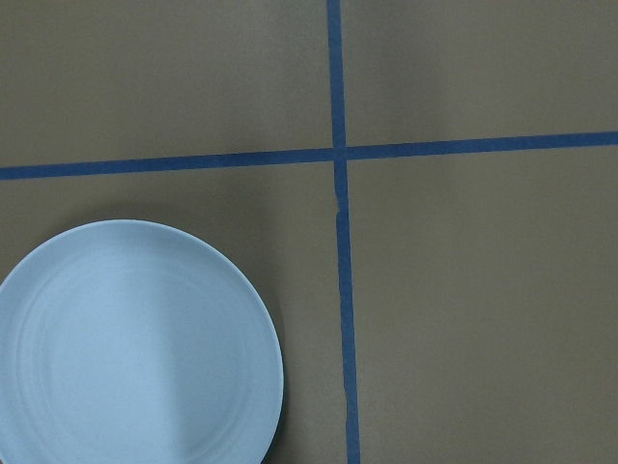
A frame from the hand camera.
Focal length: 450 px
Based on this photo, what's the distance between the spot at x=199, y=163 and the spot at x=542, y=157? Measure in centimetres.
Around 26.1 cm.
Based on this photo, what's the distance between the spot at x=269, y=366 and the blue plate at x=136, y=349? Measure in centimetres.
Around 10.7 cm.
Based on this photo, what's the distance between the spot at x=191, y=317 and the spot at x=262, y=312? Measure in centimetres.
Around 6.0 cm.
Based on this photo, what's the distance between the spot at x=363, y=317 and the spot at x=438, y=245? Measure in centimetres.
Around 8.0 cm.
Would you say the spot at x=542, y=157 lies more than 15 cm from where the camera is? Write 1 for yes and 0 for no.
1
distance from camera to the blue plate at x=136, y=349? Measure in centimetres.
Around 35.0 cm.
